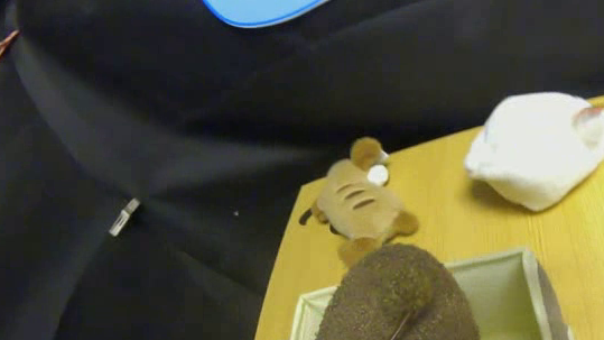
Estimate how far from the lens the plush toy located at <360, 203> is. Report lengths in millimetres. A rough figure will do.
The camera is separated from the plush toy located at <360, 203> by 510 mm.
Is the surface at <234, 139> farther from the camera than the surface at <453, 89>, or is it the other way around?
Between the surface at <234, 139> and the surface at <453, 89>, the greater distance from the camera belongs to the surface at <234, 139>.
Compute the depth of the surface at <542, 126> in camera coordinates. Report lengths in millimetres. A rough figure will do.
From where the picture was taken, the surface at <542, 126> is about 327 mm away.
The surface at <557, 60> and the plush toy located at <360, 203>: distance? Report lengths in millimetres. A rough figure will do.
The vector from the surface at <557, 60> to the plush toy located at <360, 203> has a length of 433 mm.
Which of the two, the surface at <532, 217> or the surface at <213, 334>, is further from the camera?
As for the surface at <532, 217> and the surface at <213, 334>, the farther away is the surface at <213, 334>.
